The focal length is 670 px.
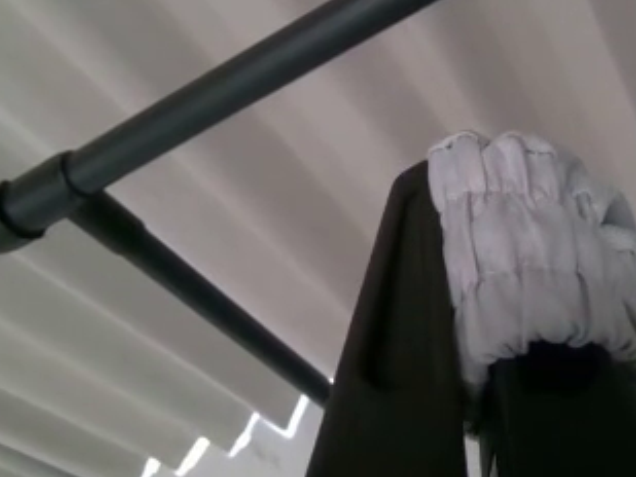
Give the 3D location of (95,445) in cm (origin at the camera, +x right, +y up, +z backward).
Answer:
(-53.4, -50.7, -173.6)

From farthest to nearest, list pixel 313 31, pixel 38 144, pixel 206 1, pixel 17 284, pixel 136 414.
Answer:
pixel 136 414 → pixel 17 284 → pixel 38 144 → pixel 206 1 → pixel 313 31

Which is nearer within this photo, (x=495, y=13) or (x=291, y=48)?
(x=291, y=48)

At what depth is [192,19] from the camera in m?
0.98

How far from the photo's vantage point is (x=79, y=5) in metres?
0.95

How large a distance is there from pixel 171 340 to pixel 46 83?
638mm

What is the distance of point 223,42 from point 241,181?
267mm

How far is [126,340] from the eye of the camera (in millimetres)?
1472

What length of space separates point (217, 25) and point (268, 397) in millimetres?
969

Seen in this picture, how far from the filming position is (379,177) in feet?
3.86

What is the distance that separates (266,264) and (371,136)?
0.34 metres

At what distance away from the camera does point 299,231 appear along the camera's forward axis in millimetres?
1271

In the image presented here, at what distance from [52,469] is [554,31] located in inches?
63.04

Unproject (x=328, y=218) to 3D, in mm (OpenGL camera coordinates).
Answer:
(28, 38, -1265)

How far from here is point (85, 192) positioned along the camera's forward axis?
1.283 feet

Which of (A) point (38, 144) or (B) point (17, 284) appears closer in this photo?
(A) point (38, 144)

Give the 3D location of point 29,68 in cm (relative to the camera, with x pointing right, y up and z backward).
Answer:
(-42.0, 25.3, -102.2)

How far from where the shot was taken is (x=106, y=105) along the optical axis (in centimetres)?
106.7

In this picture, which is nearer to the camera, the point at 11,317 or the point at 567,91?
the point at 567,91

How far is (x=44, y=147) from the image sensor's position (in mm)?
1113

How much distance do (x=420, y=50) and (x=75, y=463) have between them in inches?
54.59

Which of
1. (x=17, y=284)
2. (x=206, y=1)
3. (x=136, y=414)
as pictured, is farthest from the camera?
(x=136, y=414)

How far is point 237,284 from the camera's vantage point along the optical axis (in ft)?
4.45
